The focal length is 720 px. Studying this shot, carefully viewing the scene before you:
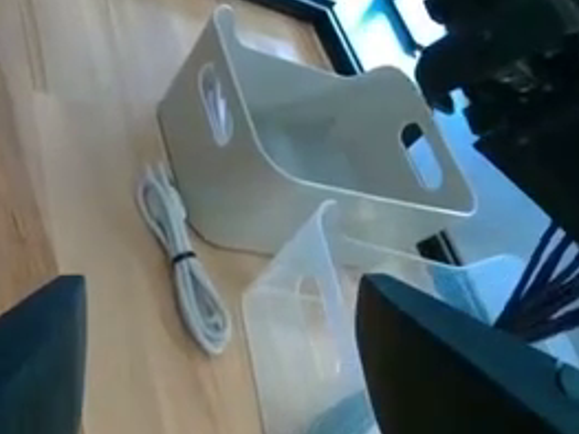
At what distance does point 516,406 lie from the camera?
0.236ft

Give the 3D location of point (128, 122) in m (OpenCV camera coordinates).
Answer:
(-0.104, -0.061, 0.451)

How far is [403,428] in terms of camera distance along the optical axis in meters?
0.094

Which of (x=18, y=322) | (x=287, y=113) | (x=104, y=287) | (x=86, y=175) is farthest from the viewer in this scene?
(x=287, y=113)

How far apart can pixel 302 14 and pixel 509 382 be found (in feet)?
2.113

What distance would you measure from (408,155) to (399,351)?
474mm

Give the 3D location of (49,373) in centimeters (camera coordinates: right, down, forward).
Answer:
(-2.8, 1.8, 8.0)

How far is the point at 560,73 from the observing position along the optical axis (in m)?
0.297

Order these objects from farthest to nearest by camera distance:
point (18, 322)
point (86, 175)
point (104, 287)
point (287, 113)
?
point (287, 113) > point (86, 175) > point (104, 287) > point (18, 322)

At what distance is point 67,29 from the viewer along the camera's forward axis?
0.462 metres

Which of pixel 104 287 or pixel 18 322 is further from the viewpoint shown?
pixel 104 287

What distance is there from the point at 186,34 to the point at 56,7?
115mm

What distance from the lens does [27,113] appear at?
0.397 meters

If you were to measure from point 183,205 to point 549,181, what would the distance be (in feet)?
0.700

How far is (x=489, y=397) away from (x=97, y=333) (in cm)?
30.0

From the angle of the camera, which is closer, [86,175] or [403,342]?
[403,342]

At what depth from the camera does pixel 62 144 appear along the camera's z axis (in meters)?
0.403

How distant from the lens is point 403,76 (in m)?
0.558

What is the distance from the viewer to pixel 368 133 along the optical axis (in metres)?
0.578

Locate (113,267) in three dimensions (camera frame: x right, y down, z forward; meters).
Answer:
(-0.096, 0.027, 0.378)

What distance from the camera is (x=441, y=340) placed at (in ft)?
0.281

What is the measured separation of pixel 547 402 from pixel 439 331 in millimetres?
18

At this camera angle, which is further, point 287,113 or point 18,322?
point 287,113
